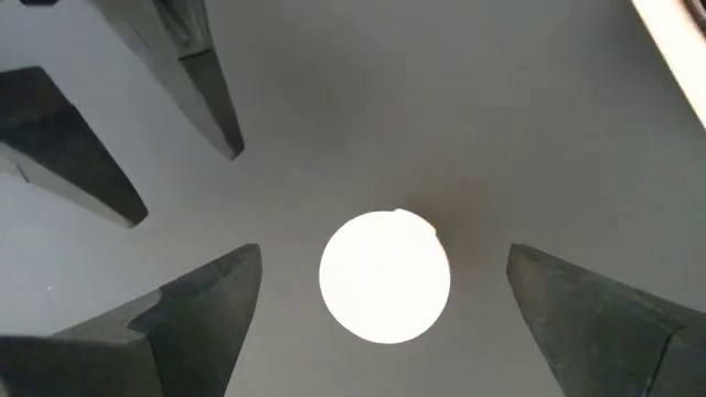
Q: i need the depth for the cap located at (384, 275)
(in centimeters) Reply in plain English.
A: The camera's distance to the cap located at (384, 275) comes out to 12.4 centimetres.
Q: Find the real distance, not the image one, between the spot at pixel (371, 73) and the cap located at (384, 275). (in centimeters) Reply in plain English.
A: The straight-line distance between the spot at pixel (371, 73) and the cap located at (384, 275) is 11.4 centimetres.
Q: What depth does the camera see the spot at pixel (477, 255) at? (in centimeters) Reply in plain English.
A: The camera's distance to the spot at pixel (477, 255) comes out to 17.8 centimetres.
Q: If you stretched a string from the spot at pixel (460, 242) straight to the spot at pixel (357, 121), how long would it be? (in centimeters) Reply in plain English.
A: The estimated distance from the spot at pixel (357, 121) to the spot at pixel (460, 242) is 8.2 centimetres.
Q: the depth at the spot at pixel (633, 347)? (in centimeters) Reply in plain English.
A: The range from the camera to the spot at pixel (633, 347) is 6.4 centimetres.
